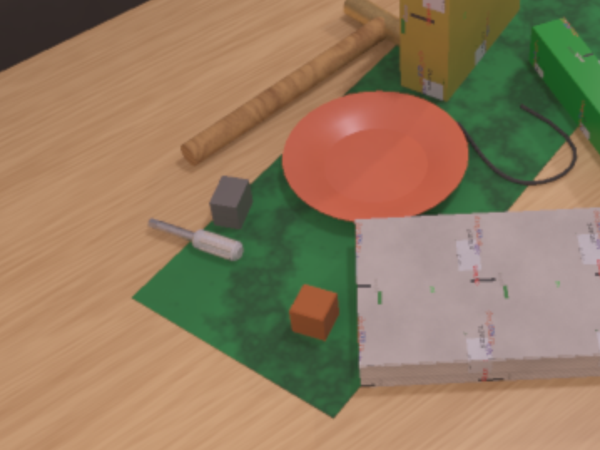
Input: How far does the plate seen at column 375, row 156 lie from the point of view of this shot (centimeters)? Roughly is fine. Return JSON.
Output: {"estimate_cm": 105}
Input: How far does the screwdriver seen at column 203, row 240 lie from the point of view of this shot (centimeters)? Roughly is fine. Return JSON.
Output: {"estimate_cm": 97}
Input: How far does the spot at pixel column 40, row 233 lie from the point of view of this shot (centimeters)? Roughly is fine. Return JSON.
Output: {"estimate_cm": 102}
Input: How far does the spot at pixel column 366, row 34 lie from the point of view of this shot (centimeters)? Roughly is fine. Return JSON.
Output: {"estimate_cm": 115}
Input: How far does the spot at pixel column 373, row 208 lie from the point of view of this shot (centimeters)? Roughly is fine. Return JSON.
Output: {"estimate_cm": 99}
